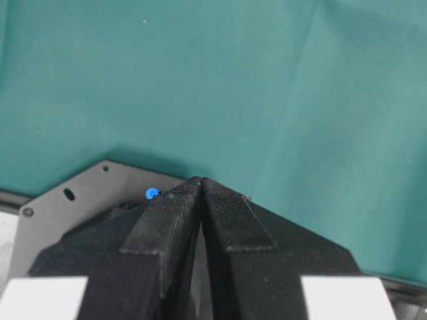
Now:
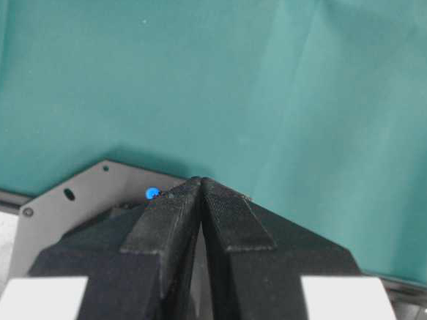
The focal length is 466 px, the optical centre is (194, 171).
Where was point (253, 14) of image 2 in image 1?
[253, 14]
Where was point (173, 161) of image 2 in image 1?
[173, 161]
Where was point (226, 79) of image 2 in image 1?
[226, 79]
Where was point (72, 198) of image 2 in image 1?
[72, 198]
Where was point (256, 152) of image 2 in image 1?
[256, 152]
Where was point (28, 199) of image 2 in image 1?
[28, 199]
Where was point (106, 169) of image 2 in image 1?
[106, 169]
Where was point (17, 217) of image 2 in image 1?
[17, 217]
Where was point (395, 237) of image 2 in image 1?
[395, 237]
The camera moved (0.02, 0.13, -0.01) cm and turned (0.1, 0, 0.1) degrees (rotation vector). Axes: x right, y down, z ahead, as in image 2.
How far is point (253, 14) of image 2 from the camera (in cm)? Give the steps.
In image 1: (253, 14)
Lens distortion: small
Without the rotation = (253, 14) rotated by (-0.1, 0, -0.1) degrees = (253, 15)
Parallax in y = 15 - 14 = 1 px, too small to triangulate
Depth by eye: about 38.6 cm
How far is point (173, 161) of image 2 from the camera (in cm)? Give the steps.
In image 1: (173, 161)
Lens distortion: small
Without the rotation = (173, 161) rotated by (-0.1, 0, -0.1) degrees = (173, 162)
Parallax in y = 162 - 161 = 1 px, too small to triangulate
Depth by eye: about 41.8 cm
